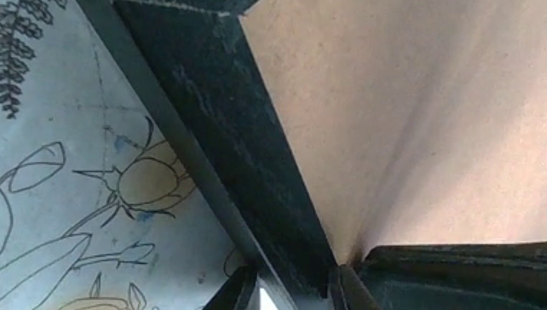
Input: Between the spot at pixel x=72, y=158 and the spot at pixel x=386, y=165, what's the distance (centimeters)?
Output: ~7.8 cm
Input: Determine whether the spot at pixel x=72, y=158 is positioned farther from the camera than the spot at pixel x=125, y=303.
Output: no
Input: The spot at pixel x=434, y=30: less than 23 cm from camera?
Output: yes
Input: Quick one: the spot at pixel x=138, y=147 nearer the lens than the spot at pixel x=386, y=165?
Output: yes
Input: Tell me how far into the scene the spot at pixel x=145, y=127 sits, measured from the camera. Measure in centimeters.
Output: ~10.6 cm
Input: What's the depth to the spot at pixel x=368, y=23 (centimeters)?
Output: ~11.6 cm
